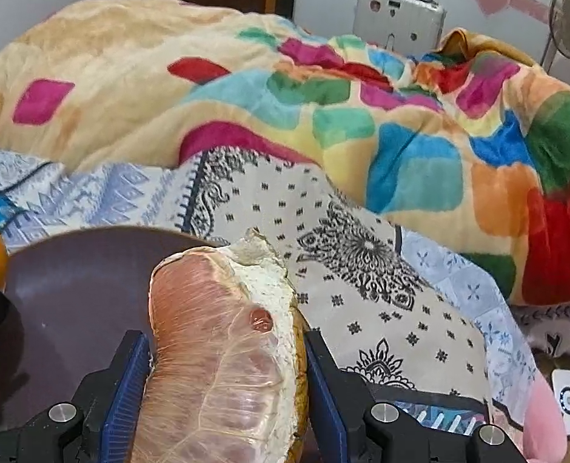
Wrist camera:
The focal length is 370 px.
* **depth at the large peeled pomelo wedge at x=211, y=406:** 0.09 meters.
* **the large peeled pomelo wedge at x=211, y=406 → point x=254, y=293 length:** 0.04 meters.
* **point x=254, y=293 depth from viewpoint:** 0.12 meters.
